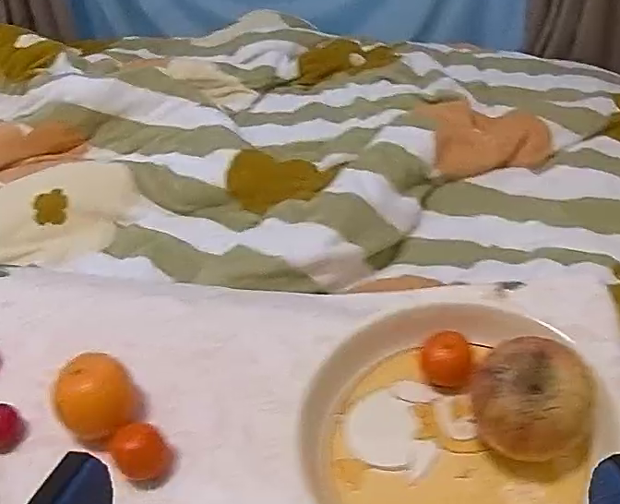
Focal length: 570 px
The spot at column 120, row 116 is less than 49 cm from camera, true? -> no
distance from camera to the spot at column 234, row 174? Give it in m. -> 0.831
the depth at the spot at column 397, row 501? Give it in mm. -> 297
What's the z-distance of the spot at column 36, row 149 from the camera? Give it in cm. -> 96.8
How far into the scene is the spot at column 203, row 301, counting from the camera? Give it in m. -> 0.444
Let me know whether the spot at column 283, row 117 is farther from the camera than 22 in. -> yes
